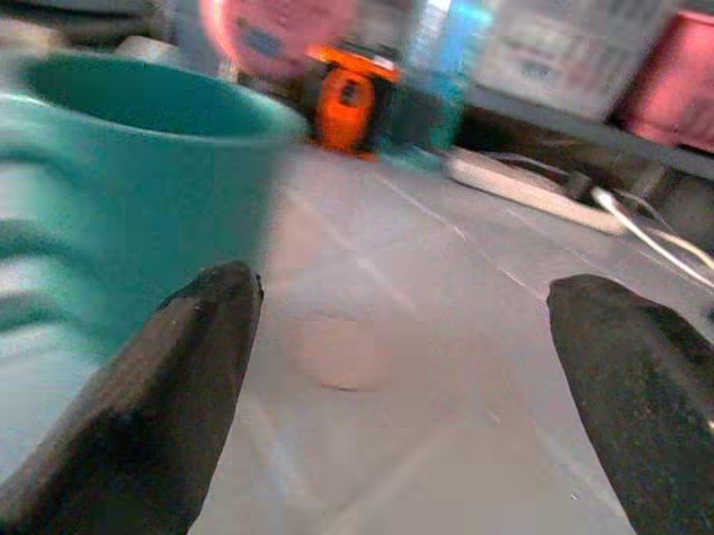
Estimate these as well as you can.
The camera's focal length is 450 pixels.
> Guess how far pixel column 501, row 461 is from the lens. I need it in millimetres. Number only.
169
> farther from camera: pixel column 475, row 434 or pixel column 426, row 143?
pixel column 426, row 143
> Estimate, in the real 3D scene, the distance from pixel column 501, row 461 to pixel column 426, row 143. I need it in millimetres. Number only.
335
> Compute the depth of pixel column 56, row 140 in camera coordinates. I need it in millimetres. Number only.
98
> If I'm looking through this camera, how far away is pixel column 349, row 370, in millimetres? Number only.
187
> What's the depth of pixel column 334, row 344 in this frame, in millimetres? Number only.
198
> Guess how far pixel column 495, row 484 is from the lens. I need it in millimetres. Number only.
159
